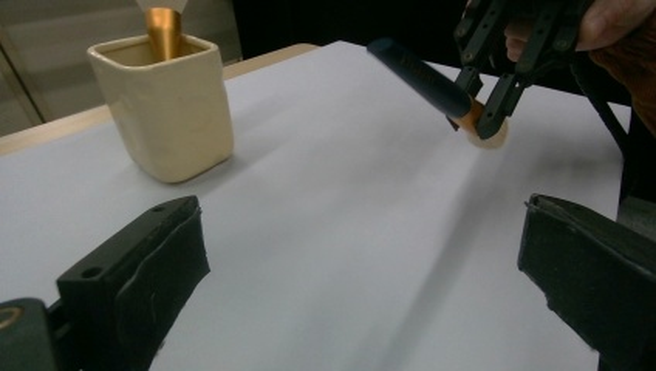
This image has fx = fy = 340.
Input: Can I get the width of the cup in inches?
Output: Looks like 4.0 inches.
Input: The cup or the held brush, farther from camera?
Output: The cup is the farther one.
